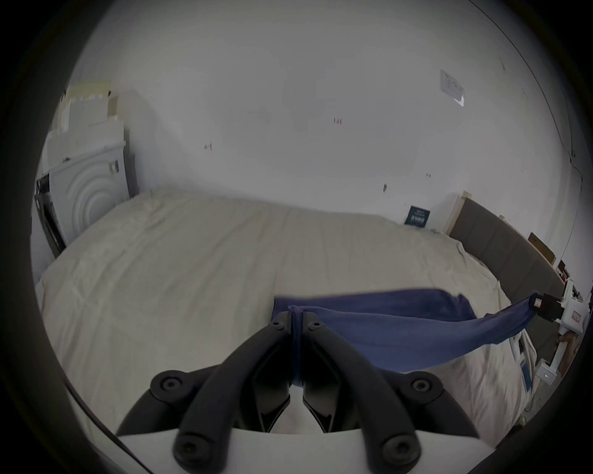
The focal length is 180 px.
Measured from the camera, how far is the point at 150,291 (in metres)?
0.302

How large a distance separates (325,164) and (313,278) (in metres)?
0.613

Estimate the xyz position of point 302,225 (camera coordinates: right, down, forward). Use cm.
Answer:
(2.1, -4.8, 69.4)

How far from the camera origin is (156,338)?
0.731 ft

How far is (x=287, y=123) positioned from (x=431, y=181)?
88.0cm

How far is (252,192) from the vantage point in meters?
0.905

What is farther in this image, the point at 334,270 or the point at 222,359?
the point at 334,270

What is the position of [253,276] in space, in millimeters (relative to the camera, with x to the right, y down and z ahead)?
(-107, 96, 414)

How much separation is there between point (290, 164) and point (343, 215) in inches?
14.49

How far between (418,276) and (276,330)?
1.998 feet

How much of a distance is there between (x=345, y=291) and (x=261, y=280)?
209 mm

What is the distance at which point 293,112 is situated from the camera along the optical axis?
69.1 centimetres

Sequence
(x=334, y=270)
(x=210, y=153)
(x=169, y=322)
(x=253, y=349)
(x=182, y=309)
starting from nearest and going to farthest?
(x=253, y=349) → (x=169, y=322) → (x=182, y=309) → (x=334, y=270) → (x=210, y=153)

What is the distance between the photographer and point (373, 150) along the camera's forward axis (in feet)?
2.511

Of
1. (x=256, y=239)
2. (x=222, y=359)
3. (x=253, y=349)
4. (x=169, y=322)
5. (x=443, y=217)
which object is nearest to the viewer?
(x=253, y=349)

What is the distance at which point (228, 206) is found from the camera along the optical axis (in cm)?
74.5

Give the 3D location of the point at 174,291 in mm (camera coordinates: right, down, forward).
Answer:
(-279, 123, 323)

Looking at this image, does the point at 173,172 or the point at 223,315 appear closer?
the point at 223,315

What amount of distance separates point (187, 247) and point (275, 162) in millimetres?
589

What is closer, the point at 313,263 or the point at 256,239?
the point at 313,263

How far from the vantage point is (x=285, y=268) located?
45.8cm

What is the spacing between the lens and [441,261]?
1.962 feet

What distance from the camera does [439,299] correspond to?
0.391 m
